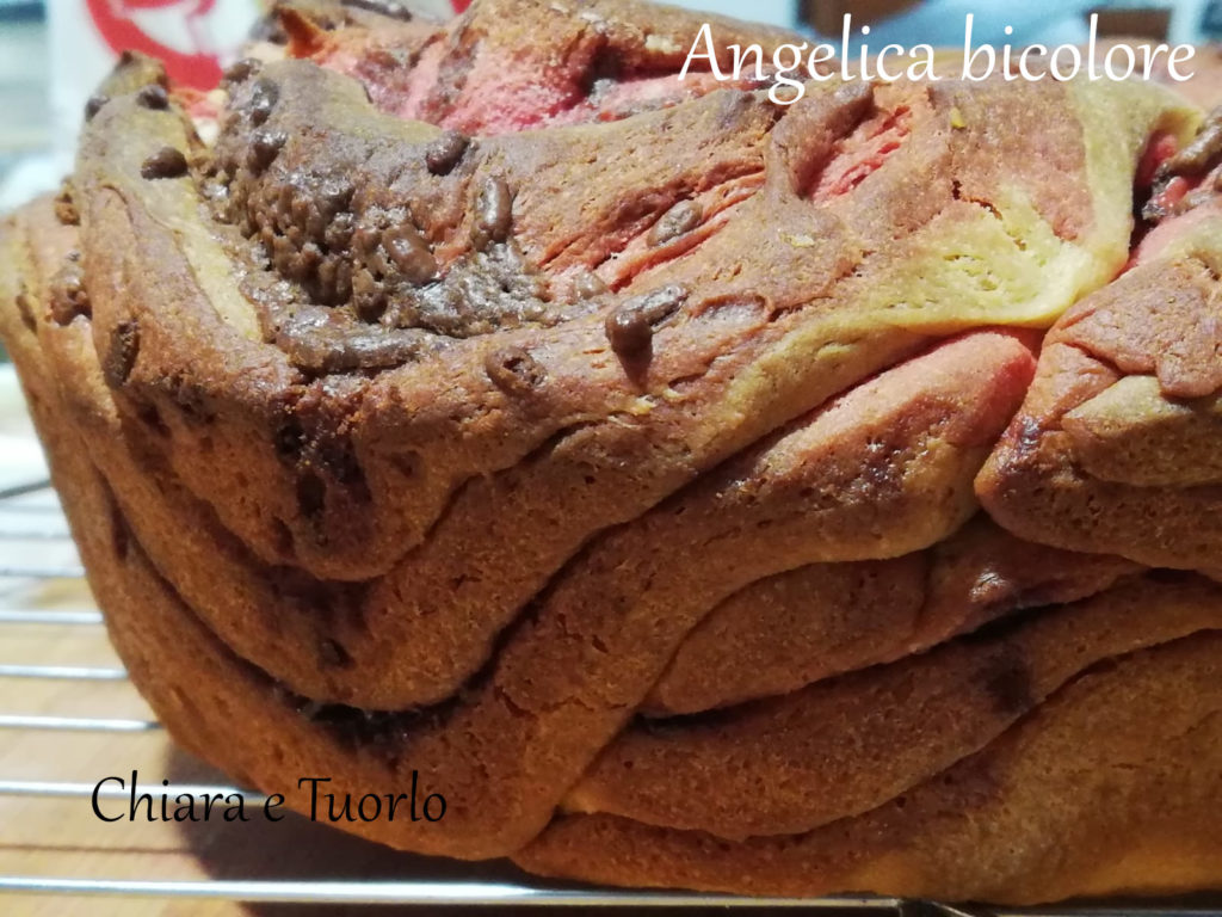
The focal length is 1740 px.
<question>What's the actual width across the chocolate chip at (642,320) in cm?</question>
<answer>0.6 centimeters</answer>
<question>So how far away from us is the chocolate chip at (642,320) in this picture in cm?</question>
<answer>20.4 centimeters</answer>
<question>Could you tell me how long the chocolate chip at (642,320) is in the real world in cm?</question>
<answer>1.1 centimeters</answer>
